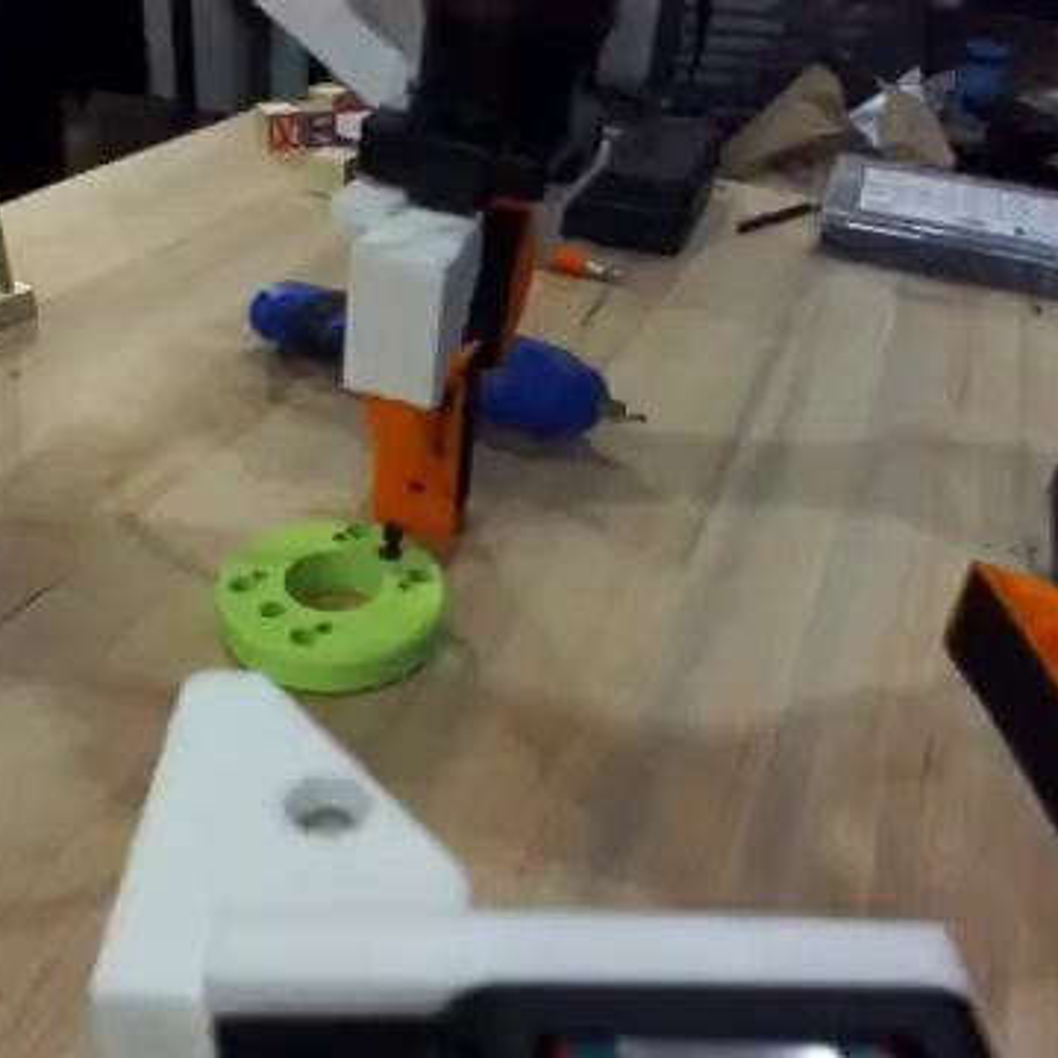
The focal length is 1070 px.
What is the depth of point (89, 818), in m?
0.34
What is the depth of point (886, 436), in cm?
58.9
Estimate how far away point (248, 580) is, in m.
0.41
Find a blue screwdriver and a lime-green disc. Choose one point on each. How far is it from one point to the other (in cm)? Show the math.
Blue screwdriver: pixel (548, 398), depth ≈ 52.7 cm
Lime-green disc: pixel (333, 612), depth ≈ 40.0 cm
Gap across the image ≈ 13.2 cm
Depth gap = 52.7 - 40.0 = 12.7 cm
Distance = sqrt(gap across the image^2 + depth gap^2) = sqrt(13.2^2 + 12.7^2) = 18.3 cm
